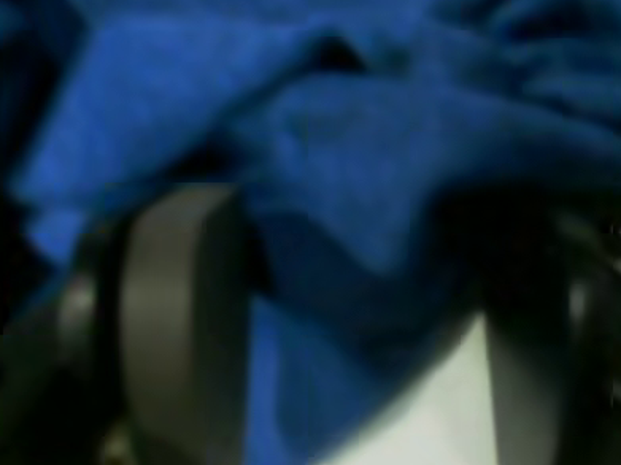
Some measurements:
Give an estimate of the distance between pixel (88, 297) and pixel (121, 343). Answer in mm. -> 6
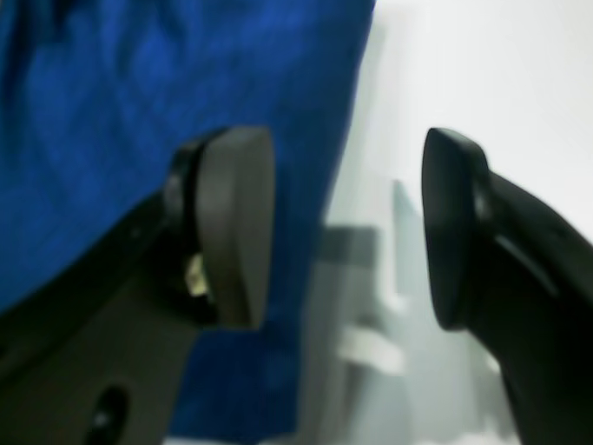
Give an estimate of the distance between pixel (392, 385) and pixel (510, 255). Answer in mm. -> 133
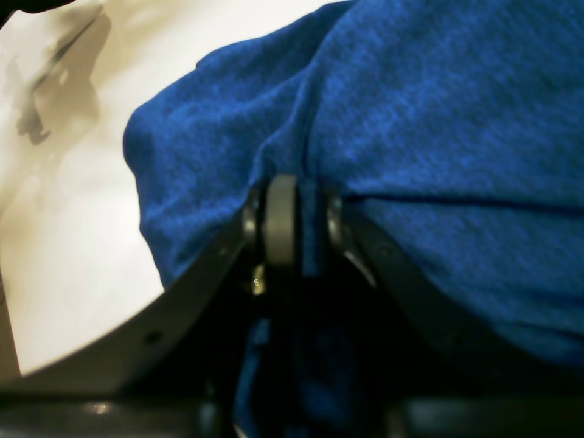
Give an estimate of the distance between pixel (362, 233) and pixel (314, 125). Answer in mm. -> 48
